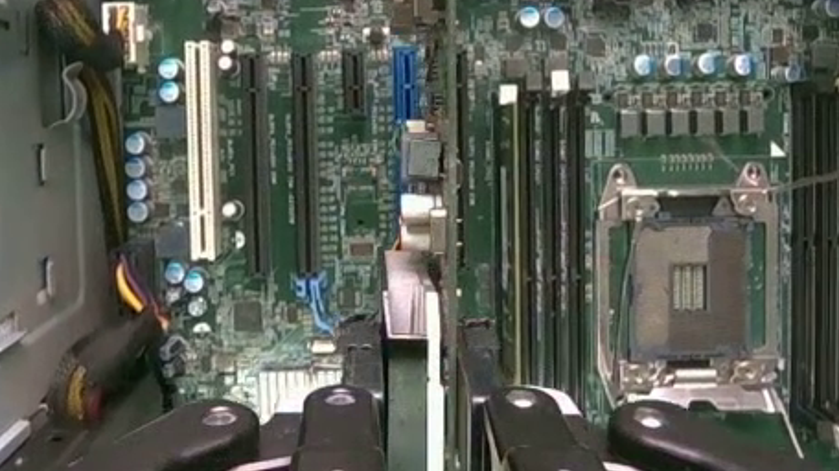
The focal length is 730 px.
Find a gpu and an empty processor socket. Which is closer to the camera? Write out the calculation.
Gpu: at (413, 310), depth ≈ 14.1 cm
Empty processor socket: at (692, 291), depth ≈ 30.3 cm
Depths: 14.1 < 30.3
Closer to the camera: gpu
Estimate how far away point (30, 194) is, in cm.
23.5
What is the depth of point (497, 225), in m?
0.30
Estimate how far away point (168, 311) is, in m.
0.30
